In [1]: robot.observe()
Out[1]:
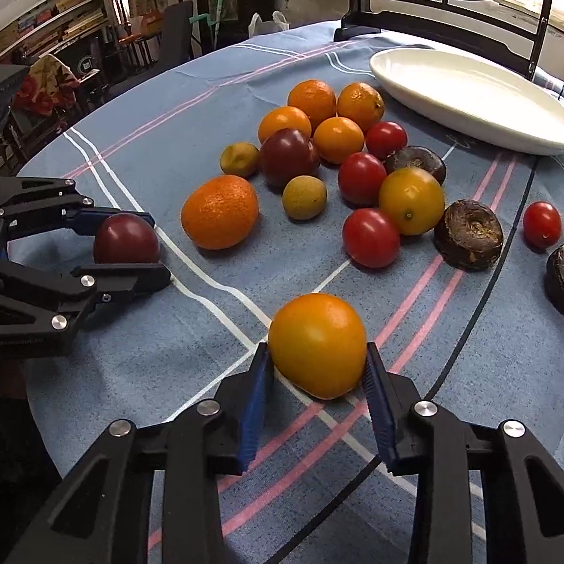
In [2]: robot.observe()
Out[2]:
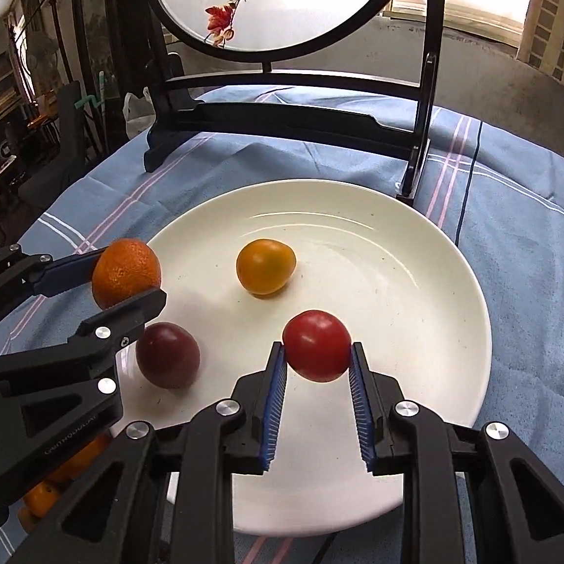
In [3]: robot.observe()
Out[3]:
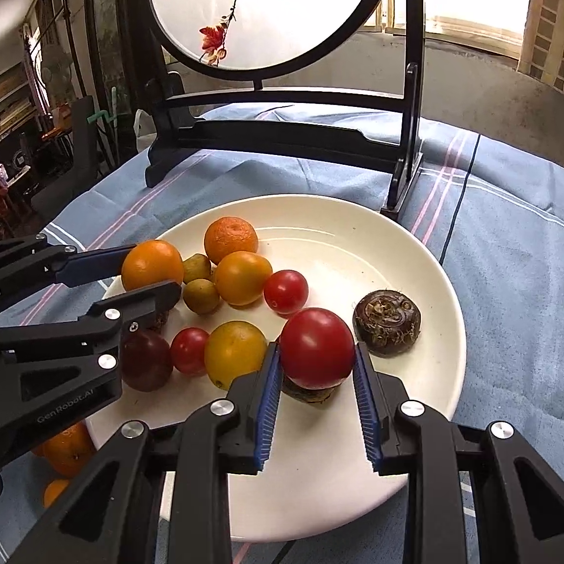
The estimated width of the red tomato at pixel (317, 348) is 1.1 inches.
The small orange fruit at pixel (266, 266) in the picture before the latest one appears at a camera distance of 7.7 inches.
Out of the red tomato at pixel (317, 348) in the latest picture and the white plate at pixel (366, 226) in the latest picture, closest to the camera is the red tomato.
